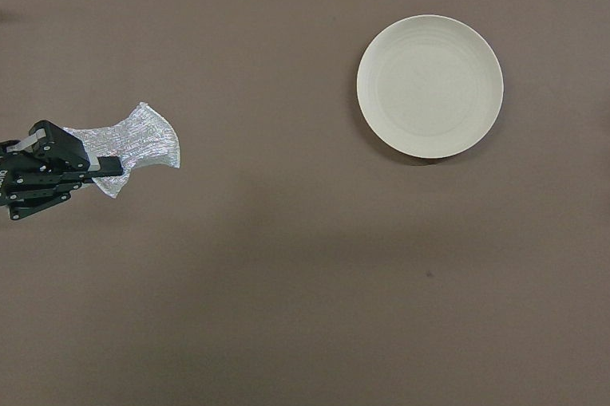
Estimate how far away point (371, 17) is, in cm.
88.0
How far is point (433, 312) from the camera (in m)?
0.83
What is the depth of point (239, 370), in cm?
81.6
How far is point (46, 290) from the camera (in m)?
0.82
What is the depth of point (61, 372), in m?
0.81
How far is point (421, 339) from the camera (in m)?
0.82
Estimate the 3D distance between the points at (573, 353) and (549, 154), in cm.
29.5
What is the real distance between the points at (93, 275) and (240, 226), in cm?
23.0
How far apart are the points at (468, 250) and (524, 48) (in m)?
0.33
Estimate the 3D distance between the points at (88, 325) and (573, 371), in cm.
71.6
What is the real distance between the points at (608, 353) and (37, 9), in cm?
102.0
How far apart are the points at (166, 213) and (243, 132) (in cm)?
17.0
